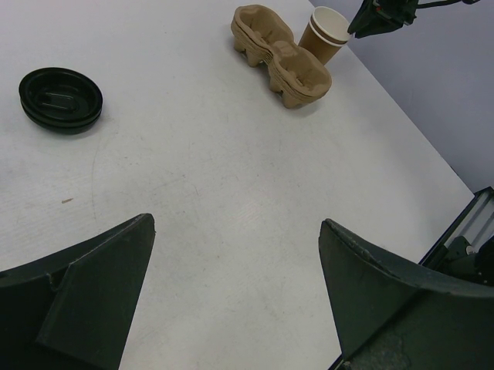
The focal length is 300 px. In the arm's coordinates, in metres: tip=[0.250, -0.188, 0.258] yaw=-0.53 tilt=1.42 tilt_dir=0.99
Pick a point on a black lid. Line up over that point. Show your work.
Black lid: pixel (60, 99)
Going straight down, the gripper lands at: (163, 301)
Offset right in the picture ≈ -0.169 m
Offset up in the picture ≈ 0.228 m
Picture right, in the arm's axes = (cos(yaw), sin(yaw)) = (cos(-0.53), sin(-0.53)) = (0.863, -0.506)
Picture up, in the arm's axes = (-sin(yaw), cos(yaw)) = (0.506, 0.863)
Move = offset right × picture right + offset up × picture up = -0.169 × (0.863, -0.506) + 0.228 × (0.506, 0.863) = (-0.030, 0.282) m
Goal = tip + move = (0.250, -0.188) + (-0.030, 0.282) = (0.220, 0.094) m
Length of the move = √((-0.030)² + 0.282²) = 0.284 m
Lined up before the move (within 0.02 m)? 0.284 ≥ 0.02, so no
